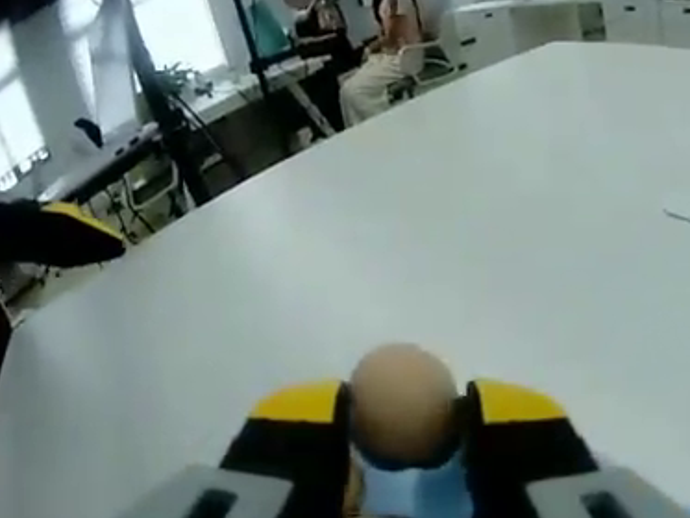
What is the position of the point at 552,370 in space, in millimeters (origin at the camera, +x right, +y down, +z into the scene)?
(90, 54, 152)

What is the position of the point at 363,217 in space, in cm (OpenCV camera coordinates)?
(1.5, -3.4, 32.1)

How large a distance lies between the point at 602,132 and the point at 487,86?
274mm

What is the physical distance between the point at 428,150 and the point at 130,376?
353 mm

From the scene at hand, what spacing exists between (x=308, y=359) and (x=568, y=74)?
55.9cm

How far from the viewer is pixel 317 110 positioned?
1.986 m

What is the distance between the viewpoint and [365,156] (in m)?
0.437

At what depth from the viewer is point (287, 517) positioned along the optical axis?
0.179 feet

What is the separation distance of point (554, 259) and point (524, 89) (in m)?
0.381

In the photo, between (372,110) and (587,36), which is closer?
(372,110)

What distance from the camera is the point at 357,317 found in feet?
0.748

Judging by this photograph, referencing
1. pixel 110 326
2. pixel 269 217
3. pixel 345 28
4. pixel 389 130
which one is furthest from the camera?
pixel 345 28

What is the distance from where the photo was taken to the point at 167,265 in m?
0.374

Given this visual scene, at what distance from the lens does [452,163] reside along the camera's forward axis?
0.349 m

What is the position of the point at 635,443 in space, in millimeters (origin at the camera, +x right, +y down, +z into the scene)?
(106, 78, 107)

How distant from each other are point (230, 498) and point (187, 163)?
0.668 metres

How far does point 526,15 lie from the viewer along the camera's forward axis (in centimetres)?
224.9

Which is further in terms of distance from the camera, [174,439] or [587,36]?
[587,36]

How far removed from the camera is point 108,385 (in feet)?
0.805

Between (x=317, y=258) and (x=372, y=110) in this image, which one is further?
(x=372, y=110)

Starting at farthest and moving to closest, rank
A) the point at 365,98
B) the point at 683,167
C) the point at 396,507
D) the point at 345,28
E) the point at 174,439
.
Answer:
the point at 345,28 > the point at 365,98 > the point at 683,167 > the point at 174,439 > the point at 396,507

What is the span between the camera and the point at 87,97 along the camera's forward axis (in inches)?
116.68

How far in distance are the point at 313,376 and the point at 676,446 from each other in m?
0.175
